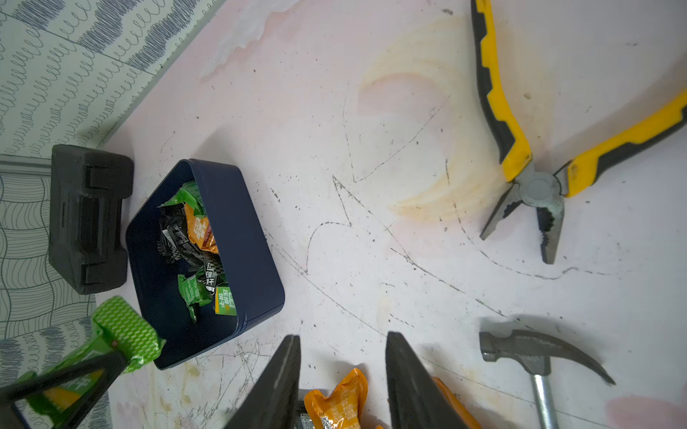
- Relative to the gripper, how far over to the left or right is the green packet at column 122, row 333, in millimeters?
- It comes to 196 mm left.
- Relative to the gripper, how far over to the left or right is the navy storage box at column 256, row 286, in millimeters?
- It comes to 86 mm left.
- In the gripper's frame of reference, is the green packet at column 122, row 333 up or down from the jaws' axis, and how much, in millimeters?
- It's 100 mm down.
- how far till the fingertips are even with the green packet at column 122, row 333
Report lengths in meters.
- Roughly 0.083 m ahead of the tips.
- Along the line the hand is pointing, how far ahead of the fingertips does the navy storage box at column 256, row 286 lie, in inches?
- About 4.8 in, forward only.
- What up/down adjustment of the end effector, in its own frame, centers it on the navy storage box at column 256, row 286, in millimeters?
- Move the gripper 85 mm down.
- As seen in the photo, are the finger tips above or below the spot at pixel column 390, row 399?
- In the photo, the finger tips are above the spot at pixel column 390, row 399.
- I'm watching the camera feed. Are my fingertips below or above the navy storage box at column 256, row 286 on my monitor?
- The fingertips appear below the navy storage box at column 256, row 286 in the image.
